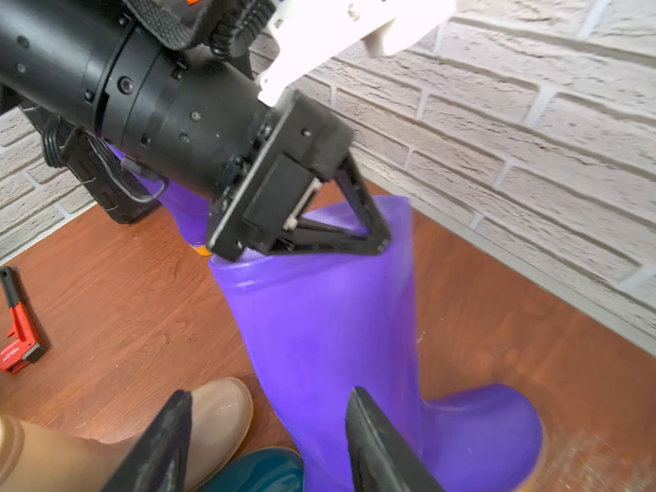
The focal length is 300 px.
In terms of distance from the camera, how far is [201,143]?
12.5 cm

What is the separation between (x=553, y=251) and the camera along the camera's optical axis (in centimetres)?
47.3

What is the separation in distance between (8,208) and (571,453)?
3.119 ft

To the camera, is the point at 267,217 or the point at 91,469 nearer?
the point at 267,217

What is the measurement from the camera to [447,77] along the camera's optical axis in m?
0.409

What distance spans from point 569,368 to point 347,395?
0.330m

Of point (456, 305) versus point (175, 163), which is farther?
point (456, 305)

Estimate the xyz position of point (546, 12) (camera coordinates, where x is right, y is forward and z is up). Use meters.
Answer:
(0.197, 0.319, 0.202)

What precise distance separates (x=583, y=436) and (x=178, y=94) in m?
0.486

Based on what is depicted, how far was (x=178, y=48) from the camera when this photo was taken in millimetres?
106

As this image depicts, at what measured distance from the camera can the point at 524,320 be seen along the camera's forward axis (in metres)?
0.451

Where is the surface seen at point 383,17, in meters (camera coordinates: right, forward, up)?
(0.022, 0.134, 0.091)

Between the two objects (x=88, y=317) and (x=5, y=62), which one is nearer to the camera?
(x=5, y=62)

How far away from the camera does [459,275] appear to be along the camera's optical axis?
1.592ft

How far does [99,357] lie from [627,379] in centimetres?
67.0

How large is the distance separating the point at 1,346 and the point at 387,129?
2.348ft

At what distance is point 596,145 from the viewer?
1.209 feet

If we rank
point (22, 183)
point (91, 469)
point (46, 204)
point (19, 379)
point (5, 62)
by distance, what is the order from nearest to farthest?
point (5, 62)
point (91, 469)
point (19, 379)
point (22, 183)
point (46, 204)

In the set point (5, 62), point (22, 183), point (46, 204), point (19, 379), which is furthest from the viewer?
point (46, 204)

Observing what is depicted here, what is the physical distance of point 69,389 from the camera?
385 millimetres

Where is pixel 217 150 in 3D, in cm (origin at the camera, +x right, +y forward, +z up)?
(-5.0, 12.9, 4.0)

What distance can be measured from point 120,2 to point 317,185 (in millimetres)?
106

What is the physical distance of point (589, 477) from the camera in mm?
367
